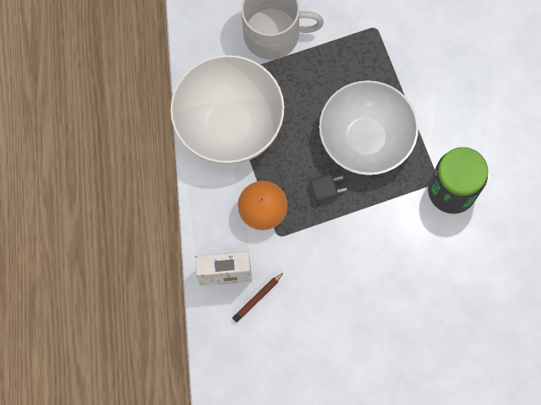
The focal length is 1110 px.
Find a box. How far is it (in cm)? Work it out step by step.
Location: (223, 268)
Opposite edges: (196, 271), (250, 266)
Apparent size = sqrt((250 - 196)^2 + (271 - 266)^2) = 54 px
Actual size: about 7.7 cm
Distance = focal length * actual size / apparent size = 1110 * 7.7 / 54 = 158.3 cm
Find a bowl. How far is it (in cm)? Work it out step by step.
Location: (368, 127)
Opposite edges: (347, 84), (390, 170)
Apparent size = sqrt((390 - 347)^2 + (170 - 84)^2) = 96 px
Actual size: about 14.3 cm
Distance = focal length * actual size / apparent size = 1110 * 14.3 / 96 = 165.3 cm
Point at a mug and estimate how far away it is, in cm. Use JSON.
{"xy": [274, 22], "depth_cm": 172.7}
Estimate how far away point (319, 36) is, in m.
1.725
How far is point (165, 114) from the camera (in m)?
2.520
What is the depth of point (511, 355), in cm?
159.9
